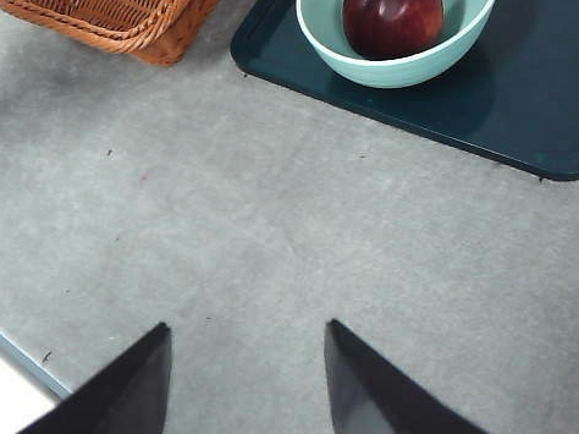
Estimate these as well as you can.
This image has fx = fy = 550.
### To get to the tray seen at 560,76, must the plum move right or left in the picture?
Right.

### Assuming the tray seen at 560,76 stays put, should the plum be carried down or up in the picture to reach it?
Down.

